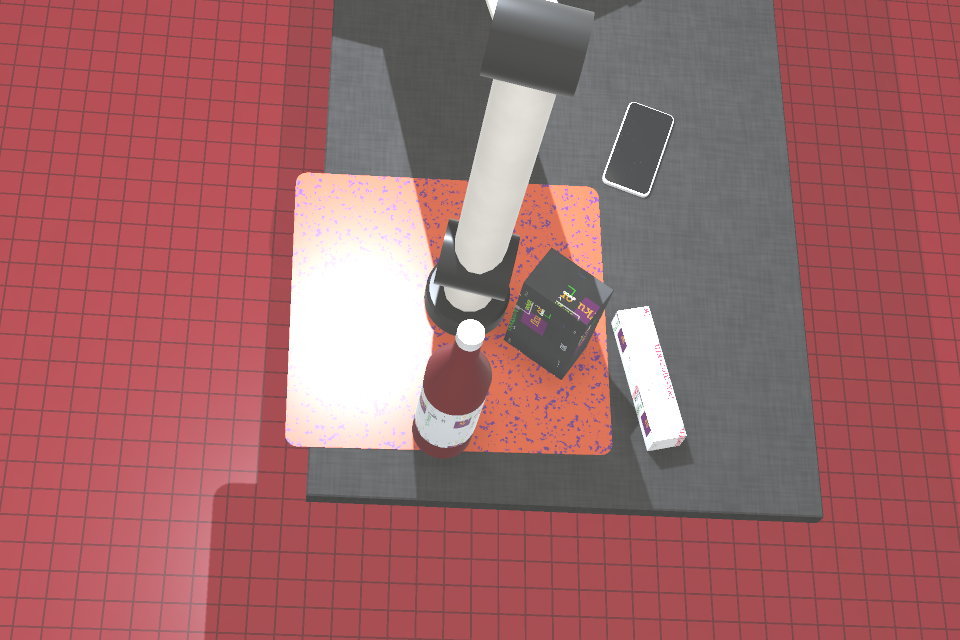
<question>Camera-to-box located at x=648, y=378 range, in feet? Answer in JSON.</question>
<answer>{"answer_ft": 6.1}</answer>
<question>Could you estimate how far the bottle located at x=452, y=393 is from the camera, in feet? Answer in JSON.</question>
<answer>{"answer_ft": 5.4}</answer>
<question>What's the 3D distance point x=116, y=239 to the box located at x=648, y=378, in feet? Answer in JSON.</question>
<answer>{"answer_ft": 4.6}</answer>
<question>Need depth of the phone located at x=638, y=149 from the camera. Answer in feet. Answer in JSON.</question>
<answer>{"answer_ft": 6.7}</answer>
<question>At what distance from the camera does point x=715, y=213 appear, in feet? Answer in JSON.</question>
<answer>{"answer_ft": 6.6}</answer>
<question>From the camera's viewpoint, is point x=418, y=53 closer in than point x=116, y=239? Answer in JSON.</question>
<answer>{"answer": true}</answer>
<question>Which sits further from the lens, point x=468, y=287 or point x=875, y=48? Answer in JSON.</question>
<answer>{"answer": "point x=875, y=48"}</answer>
<question>How far is point x=763, y=27 from me, looking through this camera, in feet? Answer in JSON.</question>
<answer>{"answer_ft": 7.1}</answer>
